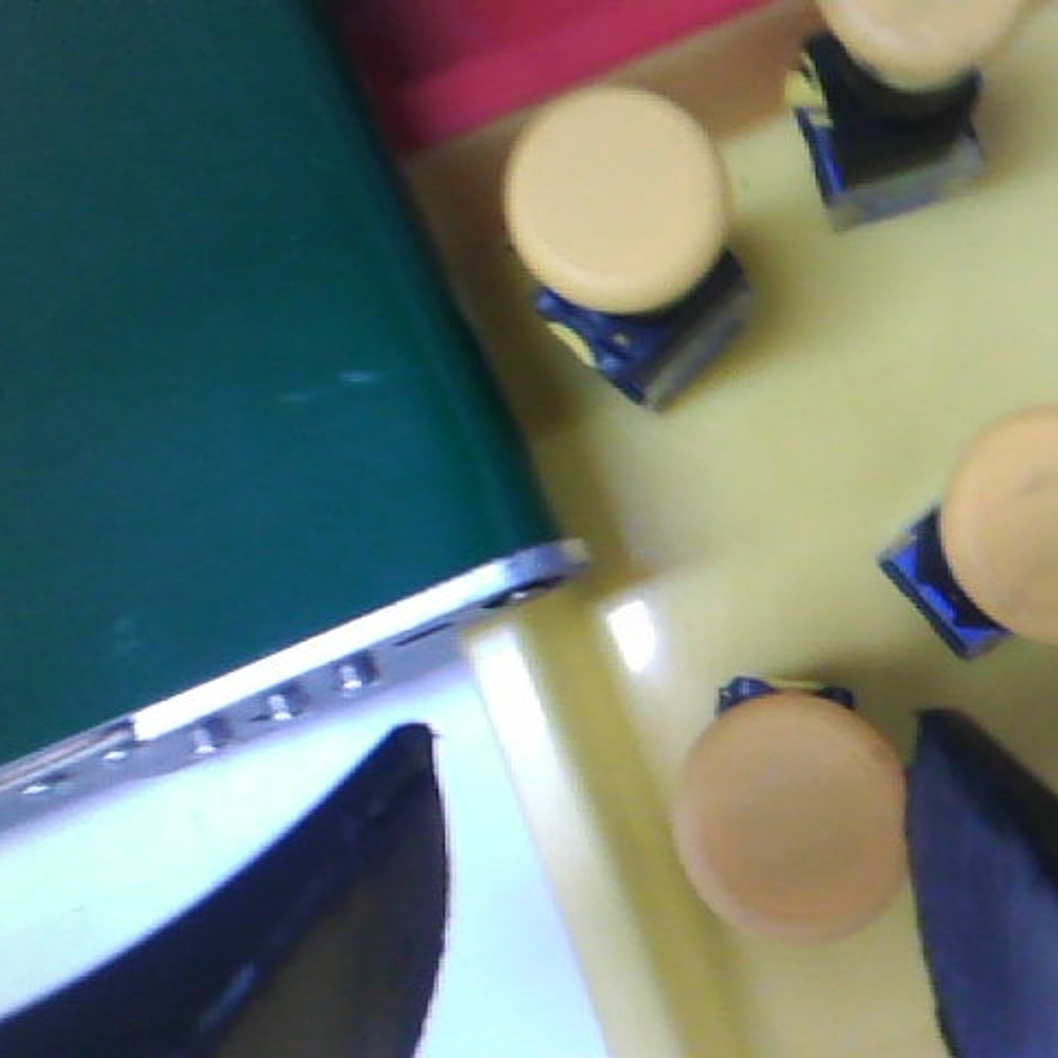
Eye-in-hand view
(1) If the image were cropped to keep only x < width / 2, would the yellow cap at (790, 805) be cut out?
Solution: Yes.
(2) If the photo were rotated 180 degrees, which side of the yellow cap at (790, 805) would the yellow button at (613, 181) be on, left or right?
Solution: Right.
